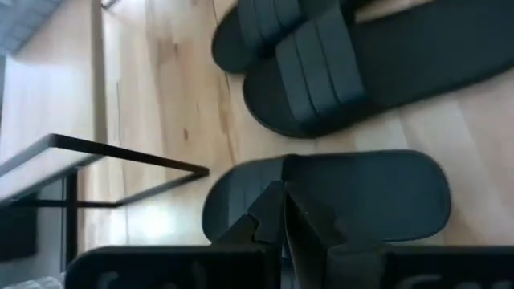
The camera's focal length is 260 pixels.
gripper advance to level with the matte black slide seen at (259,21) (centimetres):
23.9
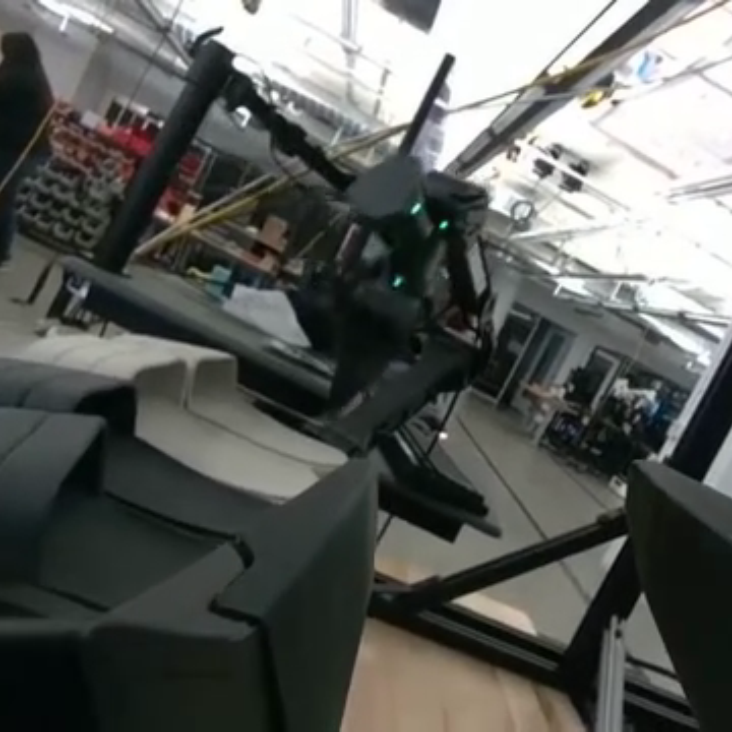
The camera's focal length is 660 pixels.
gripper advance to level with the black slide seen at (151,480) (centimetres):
21.4
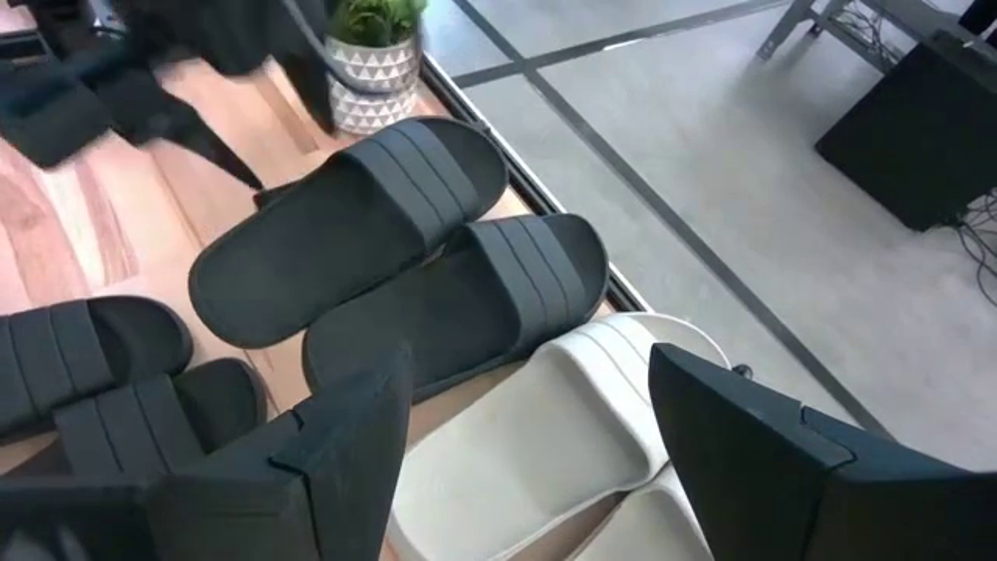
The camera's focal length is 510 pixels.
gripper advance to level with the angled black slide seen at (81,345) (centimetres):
25.2
